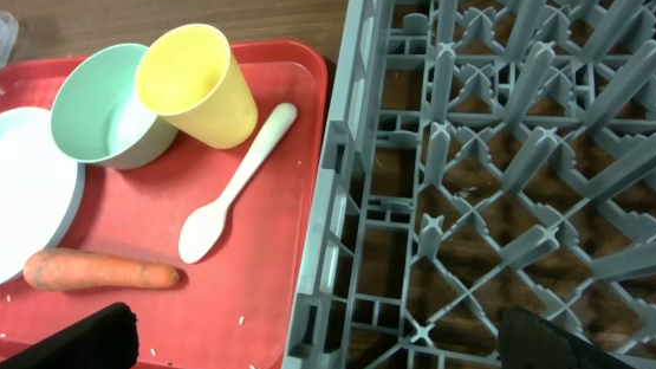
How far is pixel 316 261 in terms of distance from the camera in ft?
0.616

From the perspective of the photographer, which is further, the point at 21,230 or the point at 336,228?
the point at 21,230

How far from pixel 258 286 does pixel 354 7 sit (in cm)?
20.6

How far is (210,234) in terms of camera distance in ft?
1.001

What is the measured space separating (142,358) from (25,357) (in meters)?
0.269

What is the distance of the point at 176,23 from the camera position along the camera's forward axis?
1.344ft

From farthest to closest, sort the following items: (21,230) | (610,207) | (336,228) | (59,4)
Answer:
(59,4) > (21,230) > (610,207) > (336,228)

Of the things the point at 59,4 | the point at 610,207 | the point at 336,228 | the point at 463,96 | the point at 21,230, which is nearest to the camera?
the point at 336,228

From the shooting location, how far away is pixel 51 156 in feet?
1.235

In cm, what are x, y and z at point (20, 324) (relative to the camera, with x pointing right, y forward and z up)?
(-27.0, 32.6, -12.3)

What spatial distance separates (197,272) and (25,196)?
8.41 inches

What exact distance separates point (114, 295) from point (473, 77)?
1.103ft

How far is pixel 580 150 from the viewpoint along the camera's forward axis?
0.905ft

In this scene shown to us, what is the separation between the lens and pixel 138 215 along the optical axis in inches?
13.23

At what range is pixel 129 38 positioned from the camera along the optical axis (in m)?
0.418

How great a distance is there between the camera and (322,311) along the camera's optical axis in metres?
0.195

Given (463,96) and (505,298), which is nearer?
(505,298)

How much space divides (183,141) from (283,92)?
4.04 inches

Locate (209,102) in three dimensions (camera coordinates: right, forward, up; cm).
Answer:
(-8.2, 26.3, 5.7)

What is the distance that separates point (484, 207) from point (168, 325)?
0.254 meters

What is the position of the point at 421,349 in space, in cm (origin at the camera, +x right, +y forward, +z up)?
(6.0, 24.7, -10.6)

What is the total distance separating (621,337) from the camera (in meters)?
0.236

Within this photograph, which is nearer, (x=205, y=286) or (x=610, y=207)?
(x=610, y=207)
